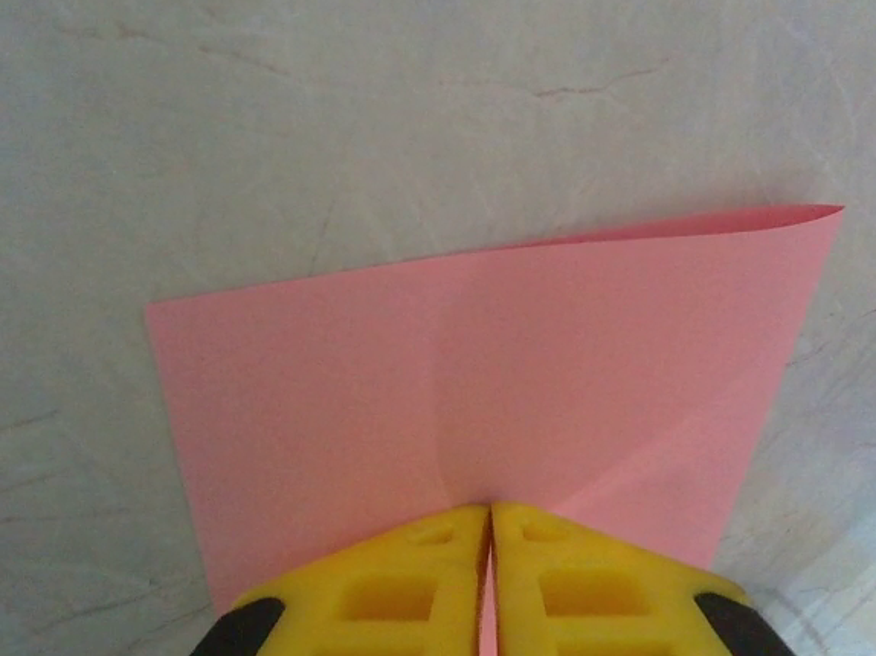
In the gripper's camera frame: up or down to point at the sheet at x=504, y=353? Answer: up
